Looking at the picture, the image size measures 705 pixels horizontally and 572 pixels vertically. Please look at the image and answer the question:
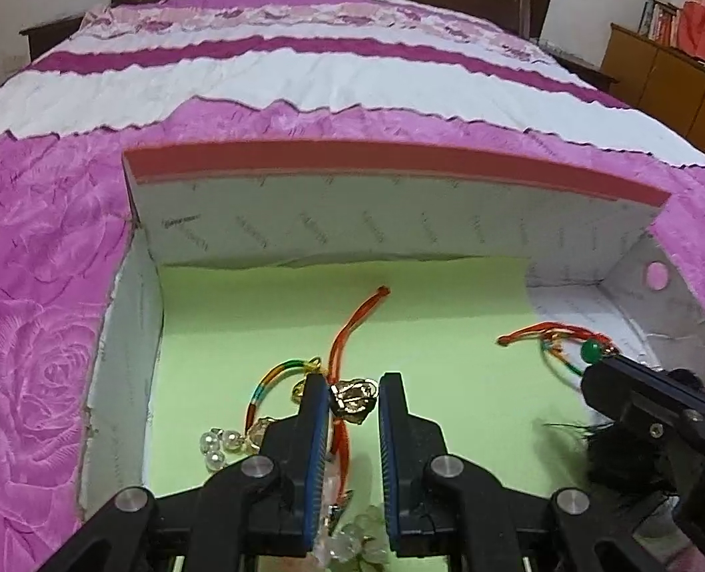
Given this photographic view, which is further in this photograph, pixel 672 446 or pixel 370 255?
pixel 370 255

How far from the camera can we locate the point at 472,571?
0.049 meters

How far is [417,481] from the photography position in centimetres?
7.4

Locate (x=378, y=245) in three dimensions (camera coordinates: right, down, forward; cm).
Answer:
(1.2, -1.9, 18.6)

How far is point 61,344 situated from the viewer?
0.156m

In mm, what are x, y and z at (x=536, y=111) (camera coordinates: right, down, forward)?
(277, -264, 535)

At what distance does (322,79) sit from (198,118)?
0.679 feet

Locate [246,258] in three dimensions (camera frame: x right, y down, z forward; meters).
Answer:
(-0.047, -0.012, 0.177)

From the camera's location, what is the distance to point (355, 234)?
7.02 inches

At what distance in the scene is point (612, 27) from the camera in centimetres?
155.9

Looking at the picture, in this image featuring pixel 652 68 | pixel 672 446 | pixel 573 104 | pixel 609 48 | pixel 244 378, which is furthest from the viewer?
pixel 609 48

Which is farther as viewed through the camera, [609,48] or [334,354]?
[609,48]

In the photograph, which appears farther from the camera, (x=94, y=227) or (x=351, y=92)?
(x=351, y=92)

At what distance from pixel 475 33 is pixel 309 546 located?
140.5 cm

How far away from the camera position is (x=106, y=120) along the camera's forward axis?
36.0 centimetres

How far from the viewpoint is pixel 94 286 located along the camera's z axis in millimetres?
184

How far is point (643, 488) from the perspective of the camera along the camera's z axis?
0.399 ft

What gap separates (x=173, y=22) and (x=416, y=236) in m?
1.073

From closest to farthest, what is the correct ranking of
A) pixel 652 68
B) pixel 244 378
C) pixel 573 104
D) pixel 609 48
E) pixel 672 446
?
pixel 672 446 < pixel 244 378 < pixel 573 104 < pixel 652 68 < pixel 609 48

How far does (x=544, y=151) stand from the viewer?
400 mm

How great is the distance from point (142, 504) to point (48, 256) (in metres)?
0.187

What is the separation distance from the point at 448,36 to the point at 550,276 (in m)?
1.034

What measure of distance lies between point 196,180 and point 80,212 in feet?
0.406
